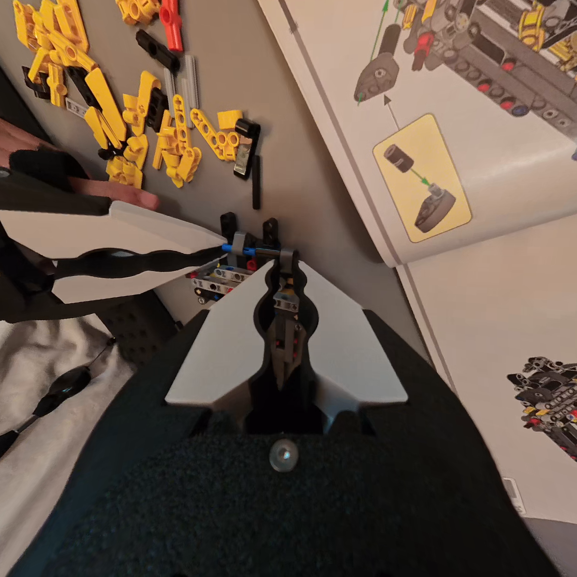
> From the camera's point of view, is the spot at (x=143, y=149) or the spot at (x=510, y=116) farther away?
spot at (x=143, y=149)
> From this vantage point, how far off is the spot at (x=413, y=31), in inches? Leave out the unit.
3.6
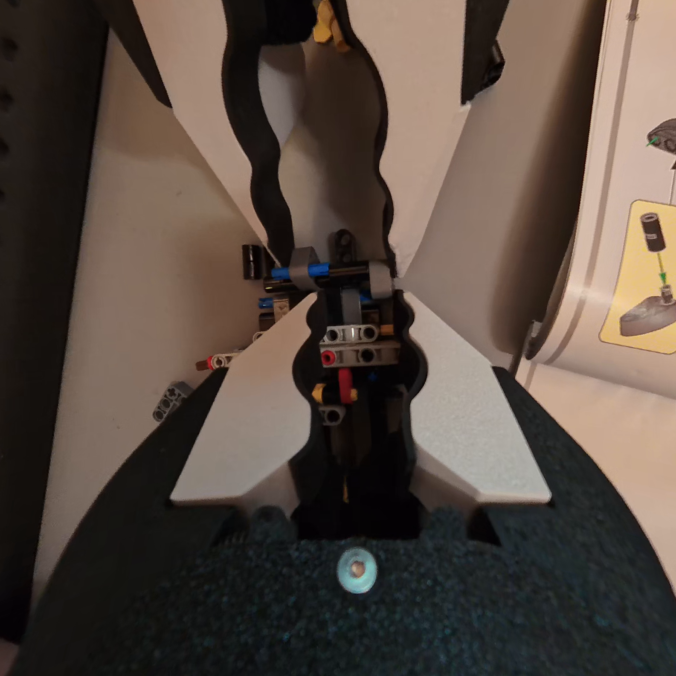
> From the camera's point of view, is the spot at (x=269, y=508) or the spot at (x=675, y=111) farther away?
spot at (x=675, y=111)
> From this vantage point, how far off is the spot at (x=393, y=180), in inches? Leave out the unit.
3.8
